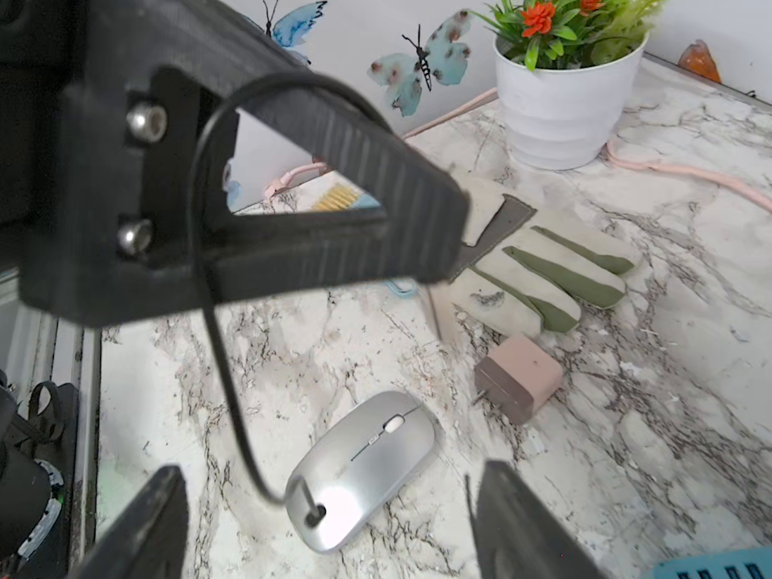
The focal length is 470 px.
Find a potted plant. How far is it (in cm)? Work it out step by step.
Location: (570, 17)
Opposite edges: (489, 8), (635, 74)
Span in pixels = sqrt((635 - 489)^2 + (74 - 8)^2) = 160 px
True span ≈ 13.3 cm
Distance = focal length * true span / span in pixels = 470 * 13.3 / 160 = 39.1 cm
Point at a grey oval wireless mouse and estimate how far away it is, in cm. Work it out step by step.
Location: (374, 447)
Opposite edges: (295, 528), (420, 403)
Span in pixels = sqrt((420 - 295)^2 + (528 - 403)^2) = 177 px
True span ≈ 11.3 cm
Distance = focal length * true span / span in pixels = 470 * 11.3 / 177 = 30.0 cm
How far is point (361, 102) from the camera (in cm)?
9.2
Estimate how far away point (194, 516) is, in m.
0.33
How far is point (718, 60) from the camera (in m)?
0.54
